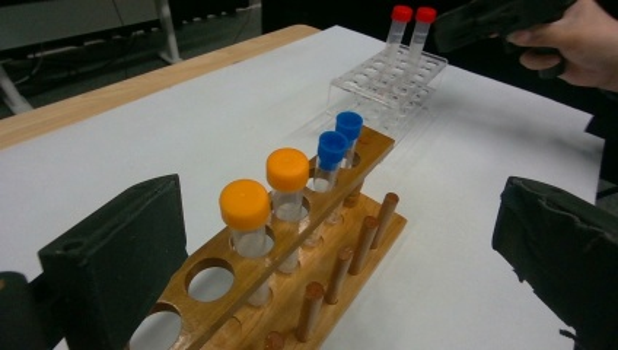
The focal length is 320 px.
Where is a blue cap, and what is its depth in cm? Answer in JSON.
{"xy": [333, 145], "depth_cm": 18.0}
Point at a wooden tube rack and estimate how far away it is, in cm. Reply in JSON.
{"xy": [213, 318], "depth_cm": 13.6}
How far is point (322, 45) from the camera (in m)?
0.588
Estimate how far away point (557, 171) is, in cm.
36.9
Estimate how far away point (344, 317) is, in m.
0.226
